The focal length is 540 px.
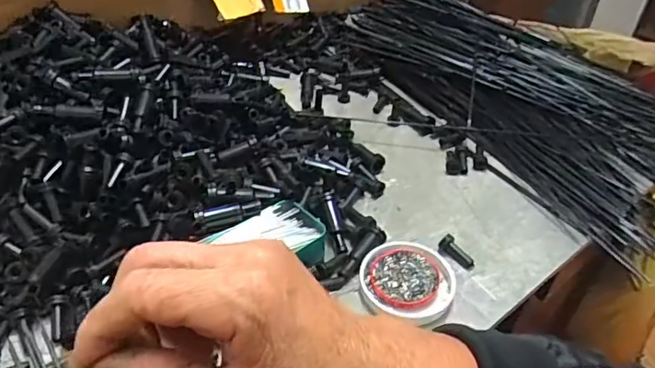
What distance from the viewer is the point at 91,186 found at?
515mm

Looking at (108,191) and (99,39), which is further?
(99,39)

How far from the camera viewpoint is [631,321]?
1136 mm

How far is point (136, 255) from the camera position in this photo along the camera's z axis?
0.22 metres

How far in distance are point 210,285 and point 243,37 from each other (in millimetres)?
770

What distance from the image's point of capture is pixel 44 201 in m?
0.50

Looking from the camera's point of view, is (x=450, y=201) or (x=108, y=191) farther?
(x=450, y=201)

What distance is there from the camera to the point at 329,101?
787mm

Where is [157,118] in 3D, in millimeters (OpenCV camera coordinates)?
(-185, -72, 588)

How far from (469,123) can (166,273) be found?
22.50 inches

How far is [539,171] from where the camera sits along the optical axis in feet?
2.19

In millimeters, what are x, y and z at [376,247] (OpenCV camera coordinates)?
(51, 65, 555)

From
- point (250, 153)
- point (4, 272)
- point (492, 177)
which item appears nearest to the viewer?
point (4, 272)

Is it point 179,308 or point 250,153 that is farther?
point 250,153

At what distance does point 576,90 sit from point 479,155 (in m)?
0.23

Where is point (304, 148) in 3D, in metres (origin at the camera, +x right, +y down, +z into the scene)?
(-0.028, -0.044, 0.666)

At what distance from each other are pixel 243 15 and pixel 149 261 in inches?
25.61

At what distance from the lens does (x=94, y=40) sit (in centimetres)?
68.5

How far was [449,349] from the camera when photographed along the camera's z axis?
25.1cm

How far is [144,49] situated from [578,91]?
2.037 ft

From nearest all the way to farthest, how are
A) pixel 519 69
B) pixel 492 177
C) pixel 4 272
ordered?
1. pixel 4 272
2. pixel 492 177
3. pixel 519 69

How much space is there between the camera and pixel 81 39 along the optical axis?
660 mm

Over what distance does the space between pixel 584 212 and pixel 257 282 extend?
532mm
